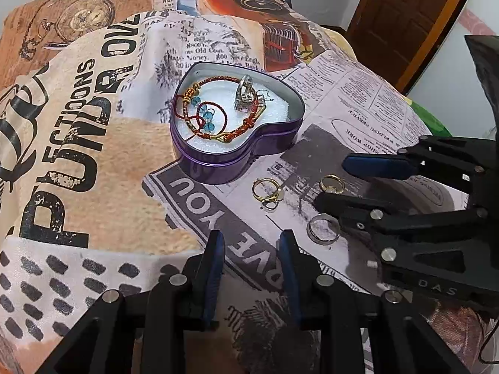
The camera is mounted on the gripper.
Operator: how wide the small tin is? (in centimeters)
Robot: It's about 9.3 cm across.
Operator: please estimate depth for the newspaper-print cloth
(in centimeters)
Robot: That's 9.6 cm.
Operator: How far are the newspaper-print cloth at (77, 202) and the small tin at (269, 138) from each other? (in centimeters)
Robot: The distance is about 13.1 cm.
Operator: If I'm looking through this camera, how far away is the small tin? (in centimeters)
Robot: 16.1 cm or so.
